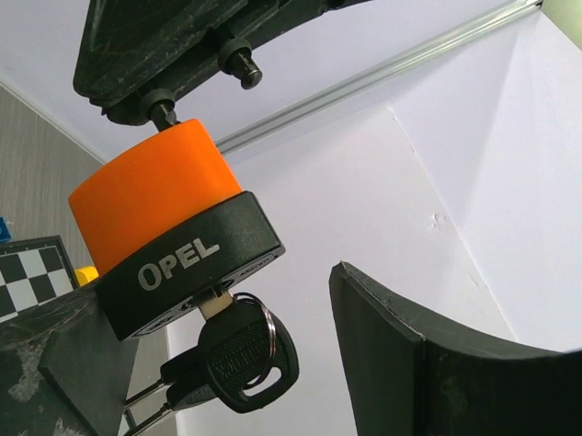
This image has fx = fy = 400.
What's the distance to the small key at pixel (233, 345) from the camera position?
Answer: Approximately 9.0 cm.
How wide does the hand have to open to take the lock at pixel (179, 236)?
Answer: Approximately 4.1 cm.
Guess how far the lock at pixel (179, 236) is from the lens.
Answer: Approximately 9.0 cm.
In three-dimensional space, how far apart are the small key at pixel (233, 345) and the lock at pixel (179, 236)?
Answer: Approximately 2.7 cm.
